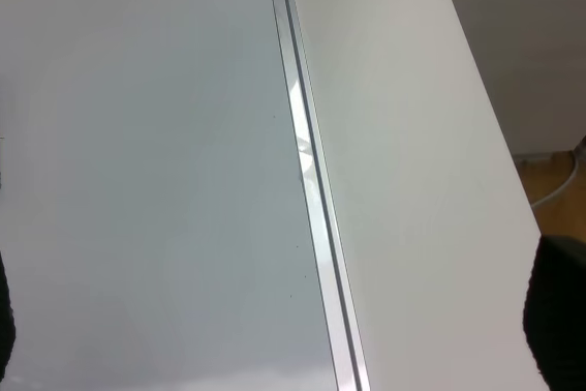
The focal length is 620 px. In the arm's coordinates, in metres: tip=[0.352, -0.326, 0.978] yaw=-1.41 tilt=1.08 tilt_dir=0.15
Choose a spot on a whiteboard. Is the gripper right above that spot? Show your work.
Whiteboard: pixel (131, 101)
Going straight down, the gripper lands: below the picture
Gap right in the picture ≈ -0.087 m
Gap up in the picture ≈ 0.252 m
Picture right, in the arm's axes = (cos(yaw), sin(yaw)) = (cos(-1.41), sin(-1.41)) = (0.160, -0.987)
Picture up, in the arm's axes = (-sin(yaw), cos(yaw)) = (0.987, 0.160)
Move = gap right × picture right + gap up × picture up = -0.087 × (0.160, -0.987) + 0.252 × (0.987, 0.160) = (0.235, 0.126) m
Target = tip + move = (0.352, -0.326) + (0.235, 0.126) = (0.587, -0.200) m
Length of the move = √(0.235² + 0.126²) = 0.267 m
Lined up (within 0.02 m)? 0.267 ≥ 0.02, so no
